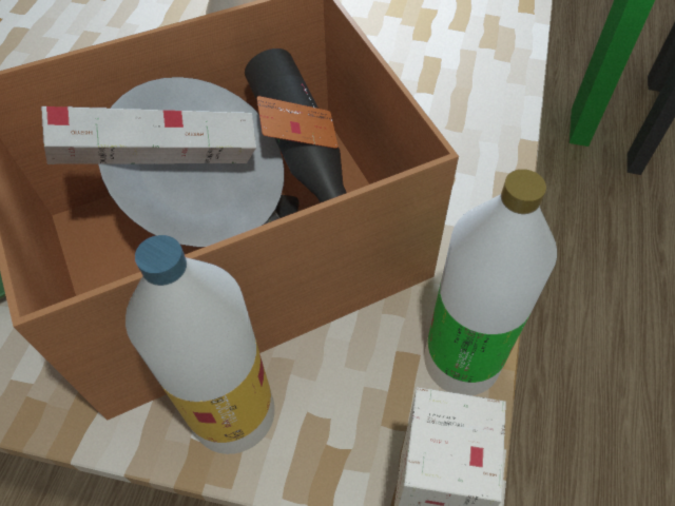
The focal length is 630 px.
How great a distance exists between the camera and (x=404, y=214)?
0.623 meters

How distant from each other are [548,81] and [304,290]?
1992 mm

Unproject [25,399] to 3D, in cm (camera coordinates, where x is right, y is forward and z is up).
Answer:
(-33.3, 69.6, -15.6)

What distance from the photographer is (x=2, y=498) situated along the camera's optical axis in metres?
1.557

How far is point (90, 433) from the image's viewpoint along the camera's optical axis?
2.209 feet

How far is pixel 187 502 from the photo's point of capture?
1538 mm

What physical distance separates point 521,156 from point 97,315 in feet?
1.972

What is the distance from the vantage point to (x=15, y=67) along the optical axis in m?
0.658

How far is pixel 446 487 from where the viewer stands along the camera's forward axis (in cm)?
44.8

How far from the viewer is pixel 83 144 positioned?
1.917ft

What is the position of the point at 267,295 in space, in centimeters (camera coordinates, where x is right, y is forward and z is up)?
(-6.9, 62.7, -4.2)

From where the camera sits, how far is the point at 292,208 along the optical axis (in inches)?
32.15

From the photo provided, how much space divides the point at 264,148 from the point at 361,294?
0.200 m

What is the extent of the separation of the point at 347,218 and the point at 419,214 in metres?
0.090

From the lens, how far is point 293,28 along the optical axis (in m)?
0.761

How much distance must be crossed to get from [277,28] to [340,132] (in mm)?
178

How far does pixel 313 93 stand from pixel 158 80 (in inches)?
9.29

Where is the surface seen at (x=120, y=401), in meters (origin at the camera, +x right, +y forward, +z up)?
(-0.222, 0.661, -0.152)
